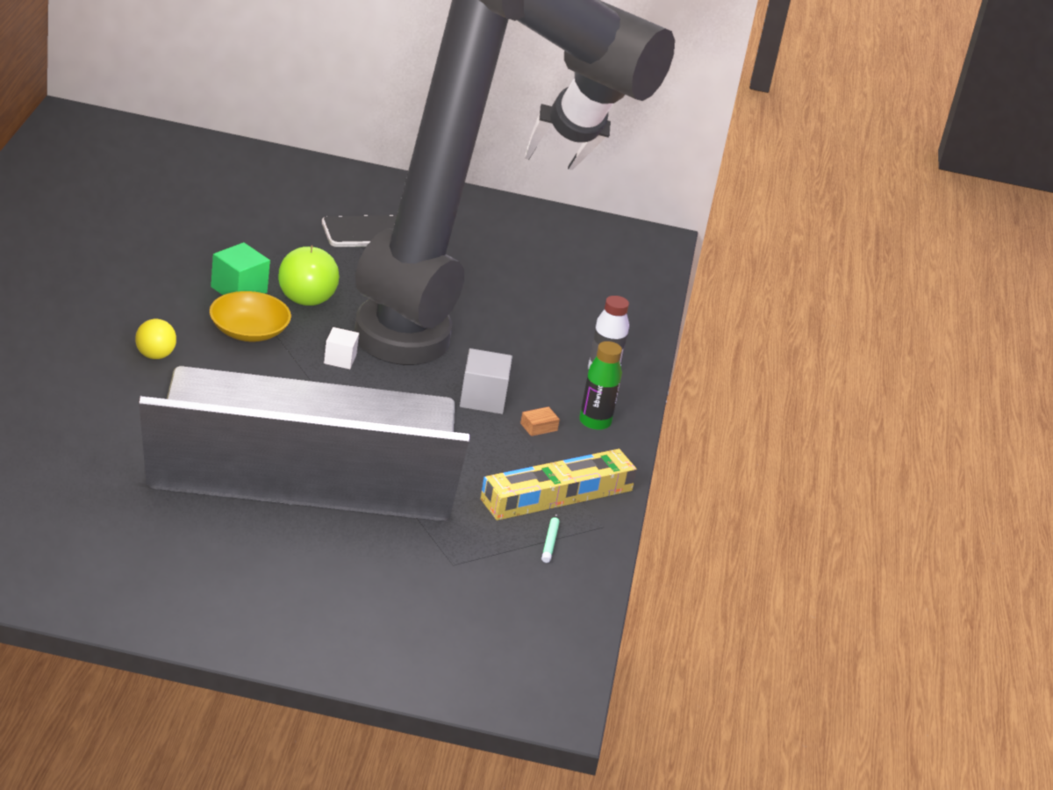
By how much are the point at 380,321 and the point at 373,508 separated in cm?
36.2

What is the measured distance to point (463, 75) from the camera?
2.504 metres

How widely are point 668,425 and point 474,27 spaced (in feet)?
5.913

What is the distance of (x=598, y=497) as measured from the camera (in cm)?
248.8

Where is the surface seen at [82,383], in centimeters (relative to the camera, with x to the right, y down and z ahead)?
(-55.0, -1.5, 253.0)

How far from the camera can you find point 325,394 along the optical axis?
256.4 centimetres

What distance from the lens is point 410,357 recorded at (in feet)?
8.707

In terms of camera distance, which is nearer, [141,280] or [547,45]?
[141,280]

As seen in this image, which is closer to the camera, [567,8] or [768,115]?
[567,8]

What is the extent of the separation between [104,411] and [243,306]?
28.8cm

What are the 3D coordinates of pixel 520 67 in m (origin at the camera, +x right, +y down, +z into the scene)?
(-0.008, -0.476, 2.970)

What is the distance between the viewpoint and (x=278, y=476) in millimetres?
2327

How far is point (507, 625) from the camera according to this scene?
2.276 meters

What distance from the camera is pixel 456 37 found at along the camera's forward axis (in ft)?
8.173

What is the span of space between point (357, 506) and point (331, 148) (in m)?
0.872

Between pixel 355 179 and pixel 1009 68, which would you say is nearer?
pixel 355 179

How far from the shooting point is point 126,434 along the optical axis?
96.76 inches
